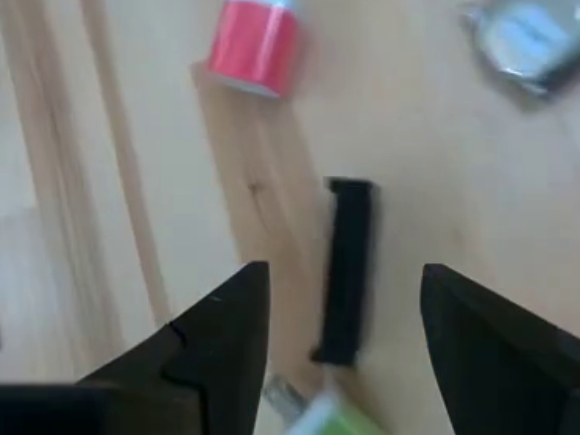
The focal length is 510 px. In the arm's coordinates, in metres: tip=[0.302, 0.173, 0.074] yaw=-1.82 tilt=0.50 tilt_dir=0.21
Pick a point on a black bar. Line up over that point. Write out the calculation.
Black bar: pixel (345, 265)
Spot straight below the gripper: (377, 263)
Gap right in the image ~ -0.012 m
Gap up in the image ~ -0.001 m
Image right, in the arm's axes = (cos(yaw), sin(yaw)) = (cos(-1.82), sin(-1.82)) = (-0.247, -0.969)
Image up, in the arm's axes = (-sin(yaw), cos(yaw)) = (0.969, -0.247)
Move = gap right * image right + gap up * image up = -0.012 * (-0.247, -0.969) + (-0.001) * (0.969, -0.247) = (0.002, 0.012) m
Target = tip + move = (0.302, 0.173) + (0.002, 0.012) = (0.304, 0.185) m
Length of the move = sqrt(0.002**2 + 0.012**2) = 0.012 m
Already lined up (within 0.02 m)? 0.012 < 0.02, so yes
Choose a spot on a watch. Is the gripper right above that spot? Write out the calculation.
Watch: pixel (532, 27)
Spot straight below the gripper: (377, 263)
Gap right in the image ~ 0.054 m
Gap up in the image ~ 0.082 m
Image right, in the arm's axes = (cos(yaw), sin(yaw)) = (cos(-1.82), sin(-1.82)) = (-0.247, -0.969)
Image up, in the arm's axes = (-sin(yaw), cos(yaw)) = (0.969, -0.247)
Move = gap right * image right + gap up * image up = 0.054 * (-0.247, -0.969) + 0.082 * (0.969, -0.247) = (0.066, -0.073) m
Target = tip + move = (0.302, 0.173) + (0.066, -0.073) = (0.368, 0.100) m
Length of the move = sqrt(0.066**2 + (-0.073)**2) = 0.098 m
Lined up (within 0.02 m)? 0.098 >= 0.02, so no
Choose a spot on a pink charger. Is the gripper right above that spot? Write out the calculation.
Pink charger: pixel (254, 39)
Spot straight below the gripper: (377, 263)
Gap right in the image ~ -0.040 m
Gap up in the image ~ 0.080 m
Image right, in the arm's axes = (cos(yaw), sin(yaw)) = (cos(-1.82), sin(-1.82)) = (-0.247, -0.969)
Image up, in the arm's axes = (-sin(yaw), cos(yaw)) = (0.969, -0.247)
Move = gap right * image right + gap up * image up = -0.040 * (-0.247, -0.969) + 0.080 * (0.969, -0.247) = (0.087, 0.019) m
Target = tip + move = (0.302, 0.173) + (0.087, 0.019) = (0.389, 0.192) m
Length of the move = sqrt(0.087**2 + 0.019**2) = 0.089 m
Lined up (within 0.02 m)? 0.089 >= 0.02, so no
